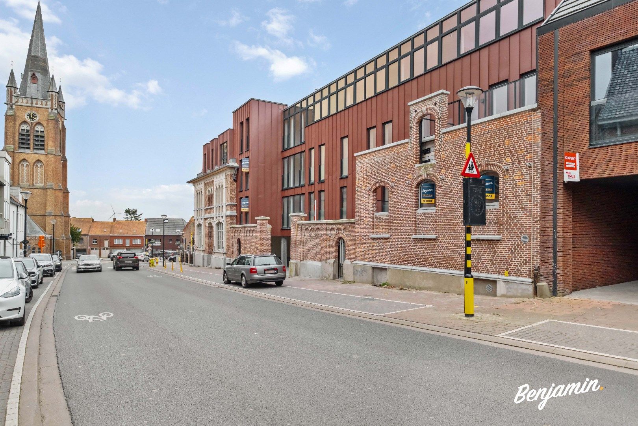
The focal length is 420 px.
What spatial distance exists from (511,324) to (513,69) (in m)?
11.6

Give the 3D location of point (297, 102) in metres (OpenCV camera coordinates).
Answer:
(-1.72, -9.02, 34.19)

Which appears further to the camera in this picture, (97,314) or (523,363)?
(97,314)

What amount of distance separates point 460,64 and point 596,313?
42.1 ft

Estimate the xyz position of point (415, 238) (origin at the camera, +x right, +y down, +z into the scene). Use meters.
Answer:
(3.82, 1.00, 16.53)

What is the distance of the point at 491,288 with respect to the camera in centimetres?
1354

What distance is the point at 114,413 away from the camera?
15.4 ft

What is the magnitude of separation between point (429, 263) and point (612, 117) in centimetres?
745

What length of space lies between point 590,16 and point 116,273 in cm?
3316

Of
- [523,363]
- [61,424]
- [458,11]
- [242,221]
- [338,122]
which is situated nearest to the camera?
[61,424]

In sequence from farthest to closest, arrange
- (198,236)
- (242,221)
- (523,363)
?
(198,236) > (242,221) > (523,363)

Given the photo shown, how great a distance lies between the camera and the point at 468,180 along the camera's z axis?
9.96m

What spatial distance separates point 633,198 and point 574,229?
328cm

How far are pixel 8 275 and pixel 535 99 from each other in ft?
55.4

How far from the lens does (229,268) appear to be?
70.0 ft

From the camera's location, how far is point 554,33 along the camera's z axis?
500 inches

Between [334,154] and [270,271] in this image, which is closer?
[270,271]

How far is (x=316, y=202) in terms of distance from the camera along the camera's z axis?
3039 cm

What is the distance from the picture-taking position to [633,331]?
26.6 ft

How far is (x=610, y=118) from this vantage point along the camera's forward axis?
1122 centimetres

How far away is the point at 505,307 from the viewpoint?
11258 millimetres

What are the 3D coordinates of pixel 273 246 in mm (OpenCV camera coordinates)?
(-3832, 2862, 35594)

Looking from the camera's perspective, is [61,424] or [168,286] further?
[168,286]
